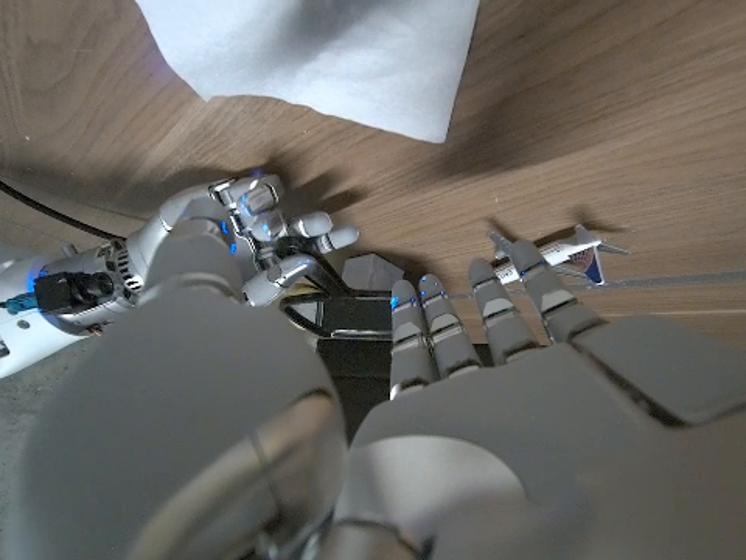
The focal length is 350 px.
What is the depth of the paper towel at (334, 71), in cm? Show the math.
Actual size ≈ 15.2 cm
Opposite edges: (177, 71), (460, 71)
Size in pixels = 460 − 177 = 283 px
Depth = focal length × actual size / size in pixels = 350 × 15.2 / 283 = 18.8 cm
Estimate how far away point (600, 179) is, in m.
0.222
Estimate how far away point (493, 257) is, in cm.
35.2
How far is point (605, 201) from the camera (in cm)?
24.1
